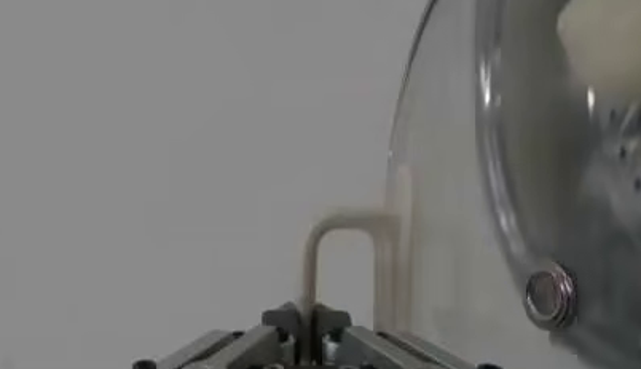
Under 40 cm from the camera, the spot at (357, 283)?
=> no
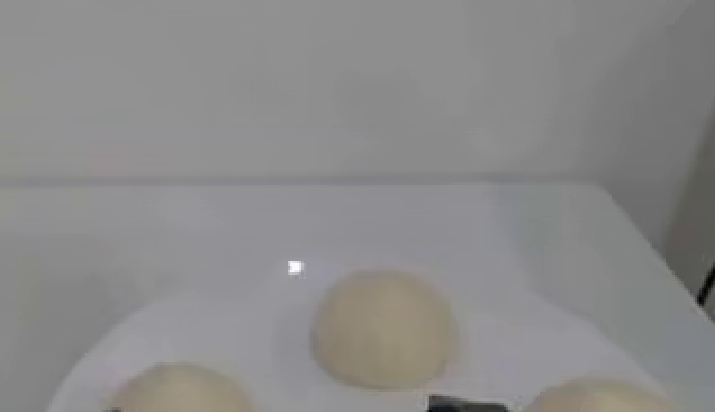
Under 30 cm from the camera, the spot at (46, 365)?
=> no
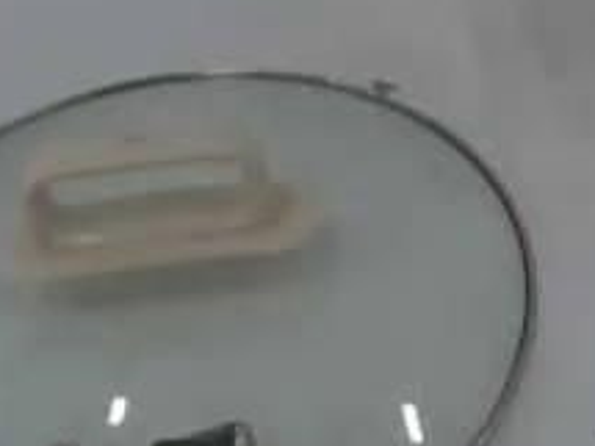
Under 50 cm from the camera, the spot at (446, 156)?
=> yes
